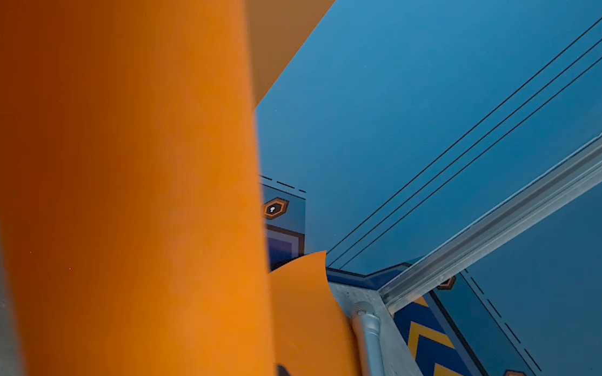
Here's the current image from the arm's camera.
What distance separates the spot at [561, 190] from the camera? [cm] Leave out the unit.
75.6
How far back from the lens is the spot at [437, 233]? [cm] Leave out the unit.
79.6
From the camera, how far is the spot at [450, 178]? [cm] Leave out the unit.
66.7
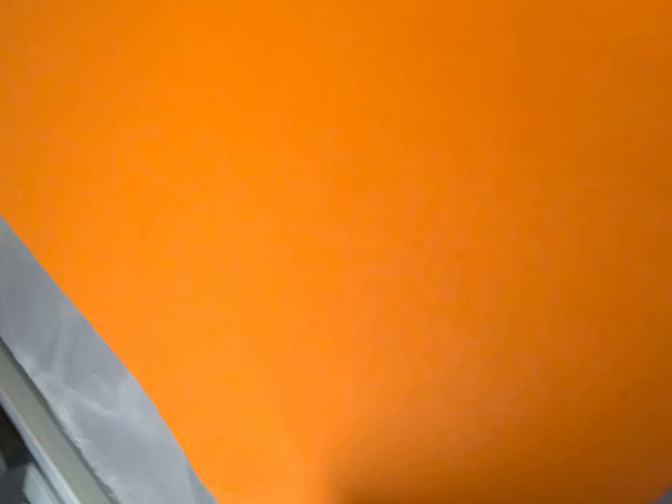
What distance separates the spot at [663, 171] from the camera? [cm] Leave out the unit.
6.7
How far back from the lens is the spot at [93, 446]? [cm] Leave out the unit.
16.9
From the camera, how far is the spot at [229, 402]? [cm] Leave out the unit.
12.1
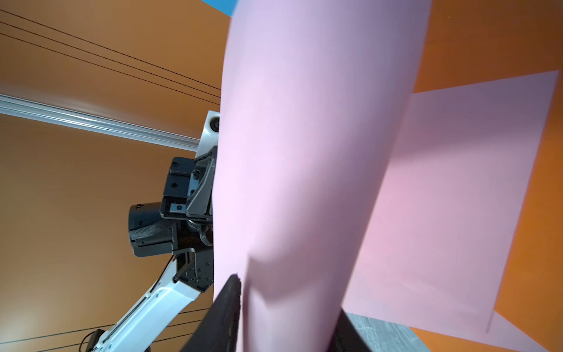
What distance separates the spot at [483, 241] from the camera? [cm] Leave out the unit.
17.7
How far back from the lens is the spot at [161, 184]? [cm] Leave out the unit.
79.6
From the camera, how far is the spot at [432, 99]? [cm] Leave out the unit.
22.9
